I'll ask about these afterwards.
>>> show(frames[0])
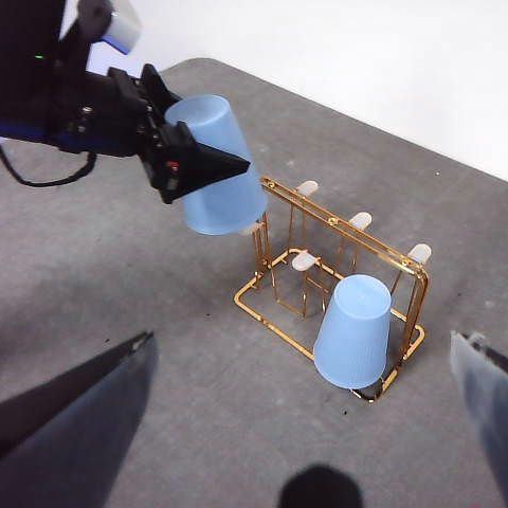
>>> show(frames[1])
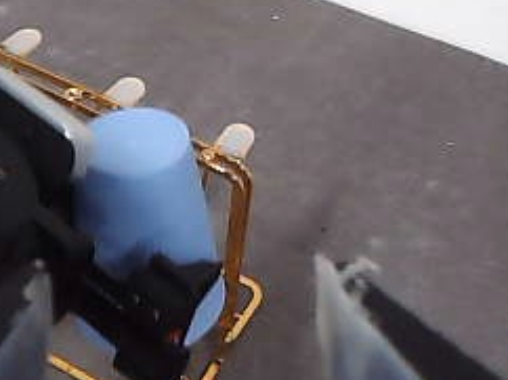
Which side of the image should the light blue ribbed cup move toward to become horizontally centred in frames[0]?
left

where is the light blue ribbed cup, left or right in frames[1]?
left

